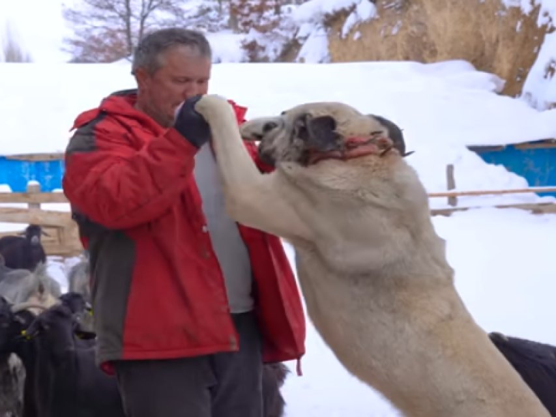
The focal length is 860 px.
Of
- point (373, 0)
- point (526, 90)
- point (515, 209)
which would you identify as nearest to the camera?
point (515, 209)

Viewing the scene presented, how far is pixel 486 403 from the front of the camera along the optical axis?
308 cm

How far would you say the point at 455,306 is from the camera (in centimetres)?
327

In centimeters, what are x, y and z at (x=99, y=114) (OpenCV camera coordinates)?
(-66, -35, 315)

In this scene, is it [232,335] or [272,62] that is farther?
[272,62]

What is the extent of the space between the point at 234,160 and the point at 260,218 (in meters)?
0.24

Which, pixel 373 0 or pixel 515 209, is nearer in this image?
pixel 515 209

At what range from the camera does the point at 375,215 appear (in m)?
3.29

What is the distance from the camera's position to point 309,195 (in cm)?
331

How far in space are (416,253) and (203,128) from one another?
0.98 metres

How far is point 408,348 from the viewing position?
3.19 meters

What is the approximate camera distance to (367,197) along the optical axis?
329 cm

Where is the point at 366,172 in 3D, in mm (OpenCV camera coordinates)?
(343, -138, 3345)

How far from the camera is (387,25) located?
34.8 metres

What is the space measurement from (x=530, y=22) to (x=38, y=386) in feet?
87.9

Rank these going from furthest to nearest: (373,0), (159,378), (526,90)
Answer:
(373,0), (526,90), (159,378)

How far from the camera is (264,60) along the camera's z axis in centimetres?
4017

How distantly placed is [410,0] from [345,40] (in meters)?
3.57

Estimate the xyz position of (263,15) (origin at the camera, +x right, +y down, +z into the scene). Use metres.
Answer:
(-0.69, -9.25, 41.10)

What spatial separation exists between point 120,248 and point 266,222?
55cm

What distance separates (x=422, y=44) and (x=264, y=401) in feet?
96.1

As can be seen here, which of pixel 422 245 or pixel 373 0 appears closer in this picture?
pixel 422 245

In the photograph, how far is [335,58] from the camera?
3698 cm
